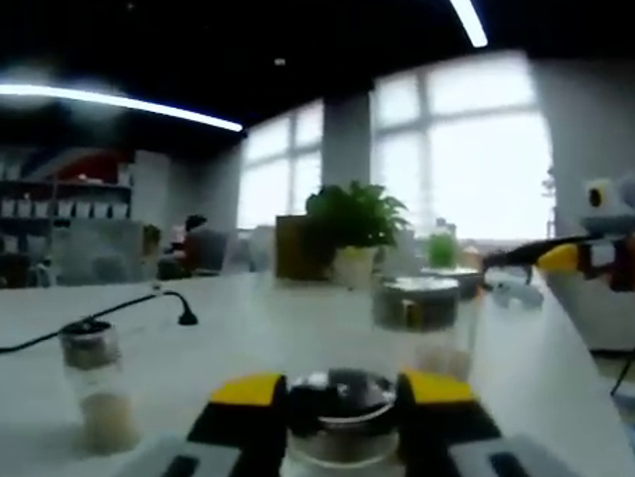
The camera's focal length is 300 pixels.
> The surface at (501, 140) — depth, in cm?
Estimated at 200.9 centimetres.
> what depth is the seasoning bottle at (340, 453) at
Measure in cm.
Around 8.9 centimetres.
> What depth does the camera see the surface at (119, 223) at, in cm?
121.7 centimetres or so.
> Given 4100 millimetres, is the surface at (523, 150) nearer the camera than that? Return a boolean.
true
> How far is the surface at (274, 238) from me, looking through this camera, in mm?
Its depth is about 1176 millimetres.
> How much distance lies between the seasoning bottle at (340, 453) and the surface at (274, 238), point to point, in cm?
Just about 110.4 centimetres.
